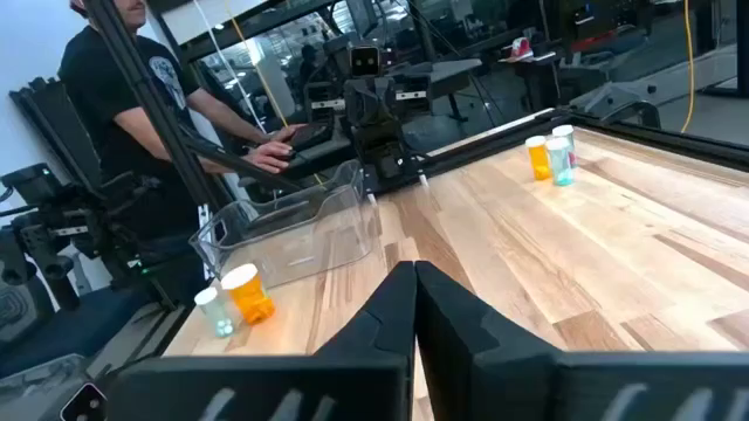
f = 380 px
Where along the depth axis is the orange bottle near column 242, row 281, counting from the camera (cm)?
45.2
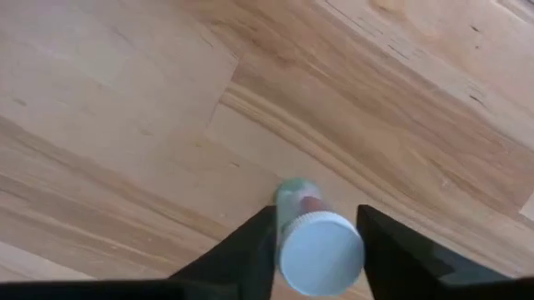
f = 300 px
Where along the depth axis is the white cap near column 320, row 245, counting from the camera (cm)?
8.9
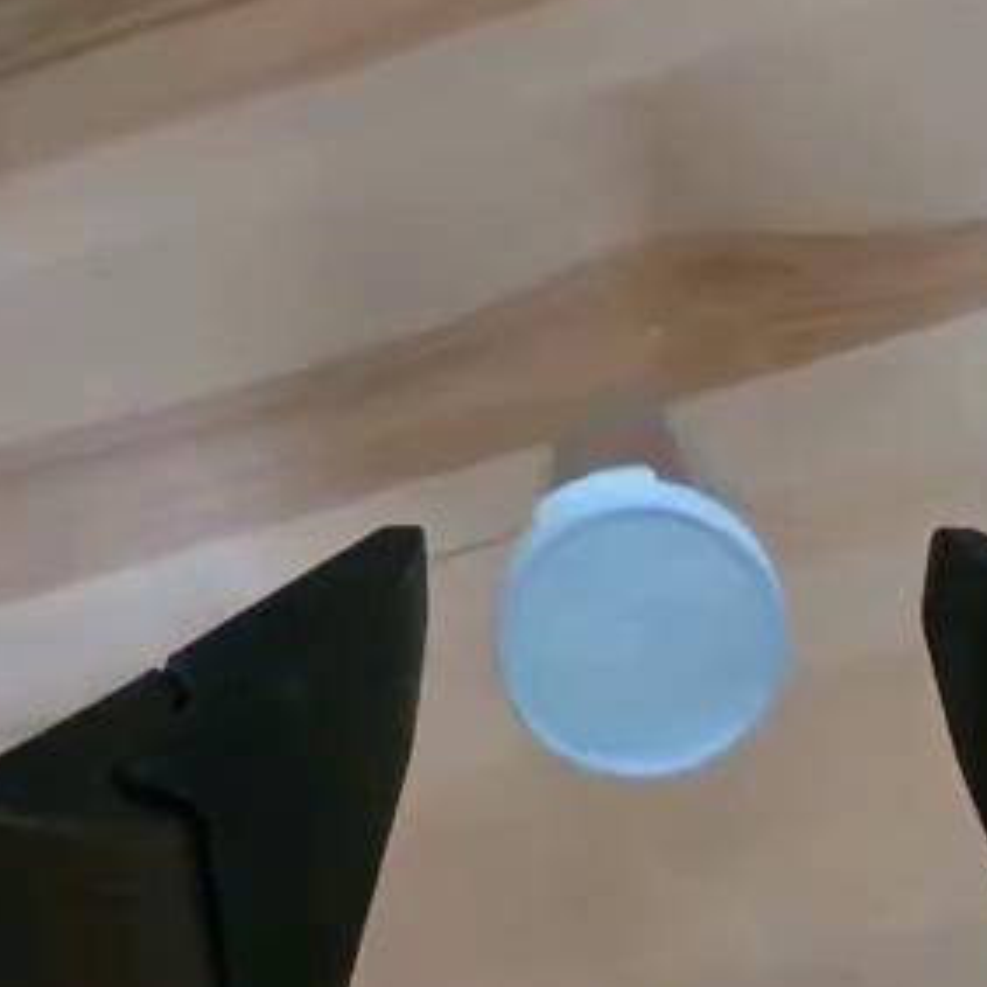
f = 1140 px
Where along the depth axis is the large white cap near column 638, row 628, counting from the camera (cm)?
9.7
